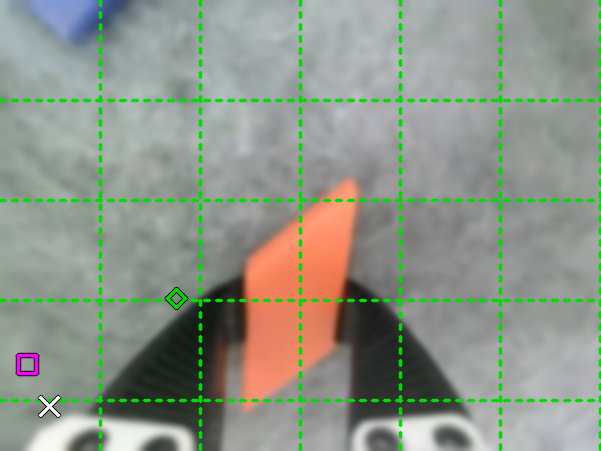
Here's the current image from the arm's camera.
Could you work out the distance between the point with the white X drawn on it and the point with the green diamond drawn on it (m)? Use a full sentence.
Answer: Measured in 3D, the distance from the point with the white X drawn on it to the point with the green diamond drawn on it is 0.058 m.
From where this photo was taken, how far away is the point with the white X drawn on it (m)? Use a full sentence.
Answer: Relative to the camera, the point with the white X drawn on it sits at a depth of 0.134 m.
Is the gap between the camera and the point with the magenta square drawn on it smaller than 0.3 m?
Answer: Yes.
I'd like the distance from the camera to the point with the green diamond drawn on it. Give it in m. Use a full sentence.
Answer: The scene depth at the point with the green diamond drawn on it is 0.124 m.
